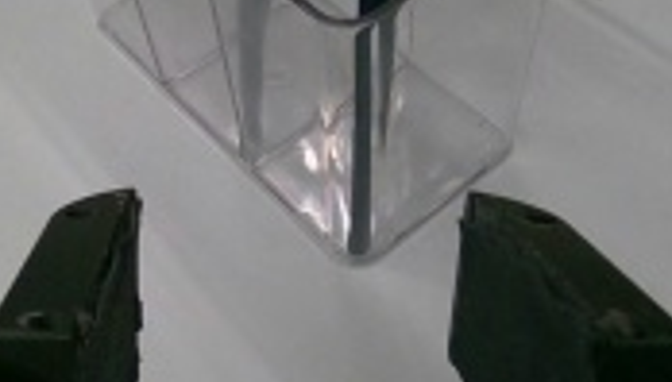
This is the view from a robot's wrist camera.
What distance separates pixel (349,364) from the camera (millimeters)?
Estimated at 199 millimeters.
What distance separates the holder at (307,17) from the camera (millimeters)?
The holder at (307,17) sits about 145 millimeters away.
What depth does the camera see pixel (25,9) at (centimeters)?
It's about 27.0 centimeters away.
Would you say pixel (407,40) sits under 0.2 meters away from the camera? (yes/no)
Yes.
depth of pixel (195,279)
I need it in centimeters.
Estimated at 21.2 centimeters.
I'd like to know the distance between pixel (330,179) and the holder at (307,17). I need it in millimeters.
That's roughly 53 millimeters.
